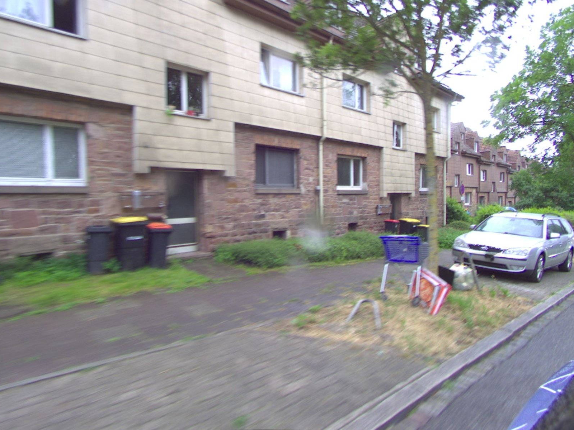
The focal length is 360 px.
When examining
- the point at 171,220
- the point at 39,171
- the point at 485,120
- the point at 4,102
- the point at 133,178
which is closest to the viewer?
the point at 4,102

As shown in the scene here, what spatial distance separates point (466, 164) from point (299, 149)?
27698 millimetres

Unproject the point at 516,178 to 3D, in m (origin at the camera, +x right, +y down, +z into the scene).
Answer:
(21.97, -3.35, 35.57)

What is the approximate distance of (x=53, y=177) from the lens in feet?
21.5

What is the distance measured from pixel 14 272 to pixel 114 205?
2.04 metres

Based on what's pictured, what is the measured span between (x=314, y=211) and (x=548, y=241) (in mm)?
5864

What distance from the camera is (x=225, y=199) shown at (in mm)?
8976

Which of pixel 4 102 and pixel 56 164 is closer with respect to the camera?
pixel 4 102

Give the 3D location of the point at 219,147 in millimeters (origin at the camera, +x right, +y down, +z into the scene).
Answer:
(-1653, -1589, 8609)

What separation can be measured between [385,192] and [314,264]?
6533 millimetres

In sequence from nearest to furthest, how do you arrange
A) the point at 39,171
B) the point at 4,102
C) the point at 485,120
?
the point at 4,102 → the point at 39,171 → the point at 485,120

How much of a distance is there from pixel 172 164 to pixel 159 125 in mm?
835

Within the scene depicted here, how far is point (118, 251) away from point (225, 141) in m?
3.58

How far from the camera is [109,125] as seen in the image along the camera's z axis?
23.0ft

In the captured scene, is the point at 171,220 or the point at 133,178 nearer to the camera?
the point at 133,178

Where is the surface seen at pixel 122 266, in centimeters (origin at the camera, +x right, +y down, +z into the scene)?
(-320, 97, 674)

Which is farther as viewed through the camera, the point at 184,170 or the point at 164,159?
the point at 184,170

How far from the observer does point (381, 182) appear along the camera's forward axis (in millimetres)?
14006

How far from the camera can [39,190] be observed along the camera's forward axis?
6.11 meters

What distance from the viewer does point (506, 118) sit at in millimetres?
16146

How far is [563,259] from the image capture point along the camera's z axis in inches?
382

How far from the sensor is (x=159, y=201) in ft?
24.8

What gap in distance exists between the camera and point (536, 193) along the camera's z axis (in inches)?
1347
